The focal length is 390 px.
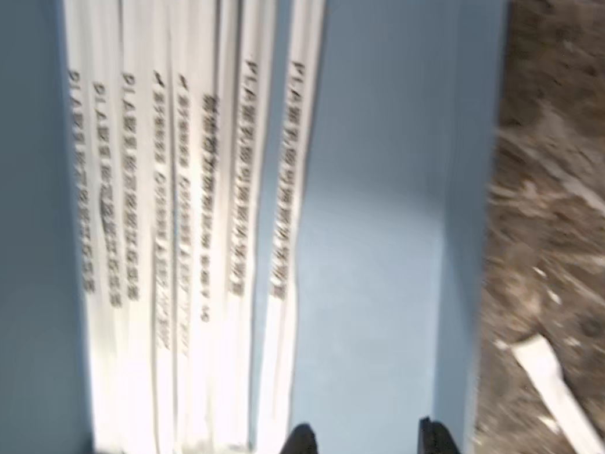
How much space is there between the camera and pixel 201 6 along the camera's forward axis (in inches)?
6.24

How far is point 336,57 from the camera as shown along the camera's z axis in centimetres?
15.8

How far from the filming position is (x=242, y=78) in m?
0.160

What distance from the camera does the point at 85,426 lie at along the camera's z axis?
0.702 ft

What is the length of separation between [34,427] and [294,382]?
111 mm

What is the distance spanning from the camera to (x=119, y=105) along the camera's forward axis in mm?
177

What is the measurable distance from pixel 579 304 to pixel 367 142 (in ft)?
0.363

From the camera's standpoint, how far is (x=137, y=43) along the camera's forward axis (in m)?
0.170

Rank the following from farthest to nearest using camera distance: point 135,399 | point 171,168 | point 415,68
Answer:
point 135,399 > point 171,168 > point 415,68

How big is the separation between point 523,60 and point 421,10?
0.045 metres

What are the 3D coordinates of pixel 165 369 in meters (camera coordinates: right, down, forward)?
(-0.060, 0.060, 0.192)

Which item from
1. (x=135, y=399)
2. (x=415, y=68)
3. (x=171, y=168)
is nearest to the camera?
(x=415, y=68)

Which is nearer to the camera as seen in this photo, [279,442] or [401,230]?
[401,230]

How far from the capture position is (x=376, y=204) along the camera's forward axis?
16.3cm

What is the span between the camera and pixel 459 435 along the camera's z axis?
136 mm

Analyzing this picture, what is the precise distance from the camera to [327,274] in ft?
0.569

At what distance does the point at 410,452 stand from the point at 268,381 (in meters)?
0.072

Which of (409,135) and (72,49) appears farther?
(72,49)

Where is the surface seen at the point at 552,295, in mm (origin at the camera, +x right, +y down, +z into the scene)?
(107, 27, 153)

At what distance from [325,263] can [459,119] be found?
7.9 cm

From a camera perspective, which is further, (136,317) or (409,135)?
(136,317)

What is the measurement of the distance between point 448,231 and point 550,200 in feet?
0.143

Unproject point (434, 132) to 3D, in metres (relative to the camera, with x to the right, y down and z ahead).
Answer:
(0.054, -0.036, 0.152)
